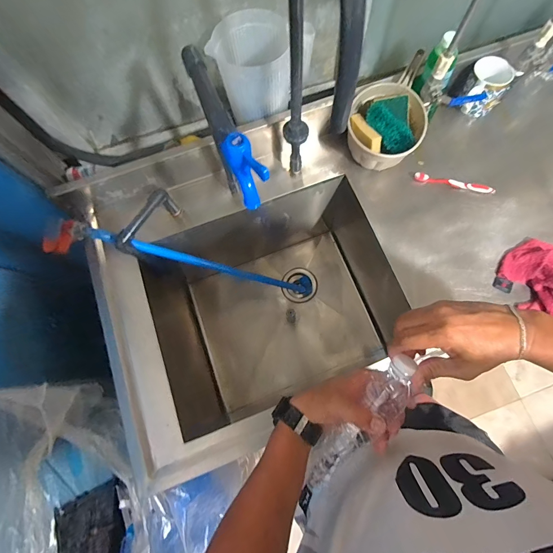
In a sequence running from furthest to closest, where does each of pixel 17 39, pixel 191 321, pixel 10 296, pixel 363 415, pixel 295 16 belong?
pixel 191 321
pixel 10 296
pixel 17 39
pixel 295 16
pixel 363 415

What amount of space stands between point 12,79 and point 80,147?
0.178 m

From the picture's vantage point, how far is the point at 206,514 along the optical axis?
0.723m

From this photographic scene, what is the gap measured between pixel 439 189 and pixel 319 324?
0.517 meters

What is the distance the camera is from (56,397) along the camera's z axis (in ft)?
2.072

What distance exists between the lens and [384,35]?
0.677m

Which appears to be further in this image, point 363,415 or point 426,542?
point 363,415

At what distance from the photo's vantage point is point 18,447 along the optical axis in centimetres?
57.9

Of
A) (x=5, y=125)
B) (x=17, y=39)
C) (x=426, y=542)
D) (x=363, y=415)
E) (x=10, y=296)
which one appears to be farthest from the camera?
(x=10, y=296)

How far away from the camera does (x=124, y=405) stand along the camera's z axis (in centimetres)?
63.6

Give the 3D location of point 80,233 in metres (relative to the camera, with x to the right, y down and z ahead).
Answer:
(-0.387, -0.088, 0.664)

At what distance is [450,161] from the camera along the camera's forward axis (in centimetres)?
81.0

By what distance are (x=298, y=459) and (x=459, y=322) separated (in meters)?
0.253

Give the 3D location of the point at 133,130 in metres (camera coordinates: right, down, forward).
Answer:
(-0.330, -0.341, 0.758)

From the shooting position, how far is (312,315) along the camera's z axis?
39.76 inches

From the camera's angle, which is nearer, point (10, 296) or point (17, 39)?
point (17, 39)

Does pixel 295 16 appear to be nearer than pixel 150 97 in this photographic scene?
Yes

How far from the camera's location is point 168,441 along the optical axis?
2.041ft

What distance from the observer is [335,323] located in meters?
0.999

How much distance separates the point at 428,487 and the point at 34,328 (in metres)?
0.828

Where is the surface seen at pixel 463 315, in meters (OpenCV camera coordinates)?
(0.202, 0.042, 0.332)

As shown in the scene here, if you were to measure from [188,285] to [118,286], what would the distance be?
0.331m

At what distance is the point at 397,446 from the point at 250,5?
76.9cm
